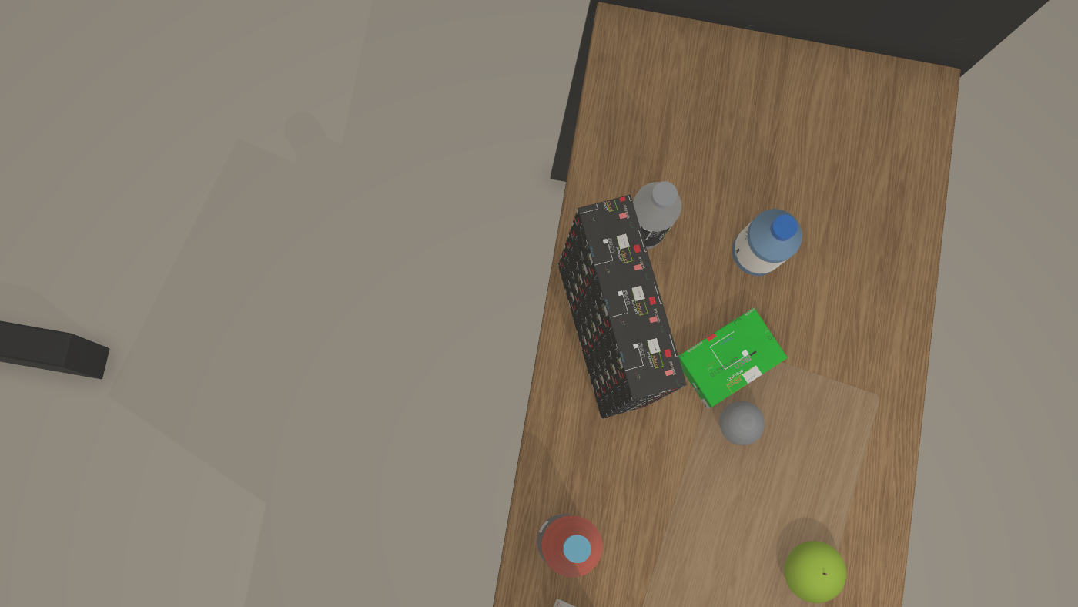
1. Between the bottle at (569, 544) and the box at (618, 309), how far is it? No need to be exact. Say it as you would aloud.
twenty-seven centimetres
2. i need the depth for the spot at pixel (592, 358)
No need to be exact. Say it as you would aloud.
one hundred thirty-seven centimetres
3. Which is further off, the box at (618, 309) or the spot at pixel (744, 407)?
the spot at pixel (744, 407)
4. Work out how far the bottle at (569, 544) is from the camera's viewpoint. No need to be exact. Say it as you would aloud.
one hundred twenty-one centimetres
